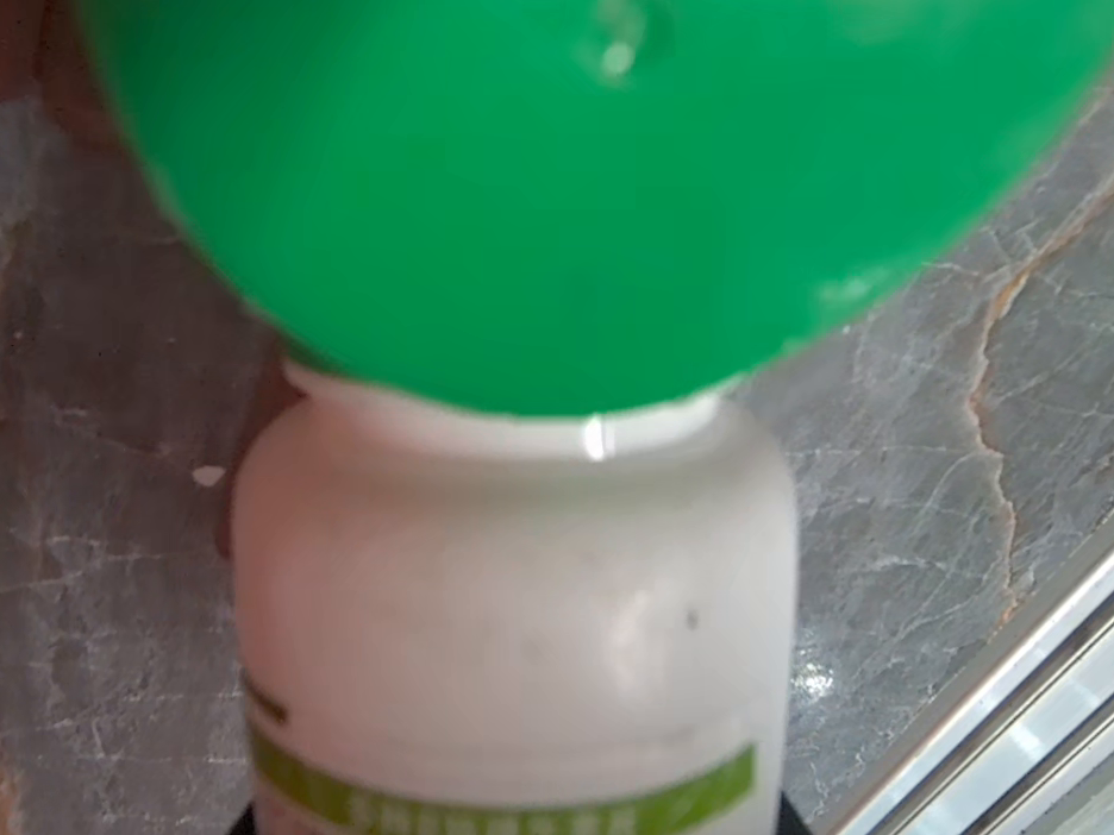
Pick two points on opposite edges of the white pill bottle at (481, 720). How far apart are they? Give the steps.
Real size ≈ 4.2 cm
Edge pixels: (246, 720), (786, 720)
Apparent size = 786 - 246 = 540 px
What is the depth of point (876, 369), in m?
0.143
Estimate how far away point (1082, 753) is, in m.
0.214
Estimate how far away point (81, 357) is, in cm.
12.0
